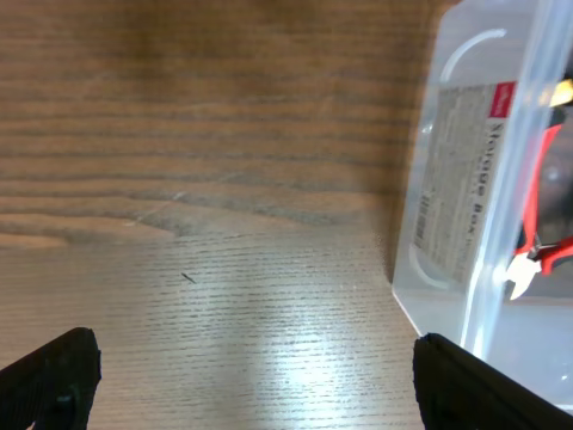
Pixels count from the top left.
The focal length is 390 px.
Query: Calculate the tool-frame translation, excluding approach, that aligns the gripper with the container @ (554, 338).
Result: 197 mm right, 112 mm down.
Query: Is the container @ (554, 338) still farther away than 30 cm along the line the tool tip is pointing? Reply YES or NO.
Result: NO.
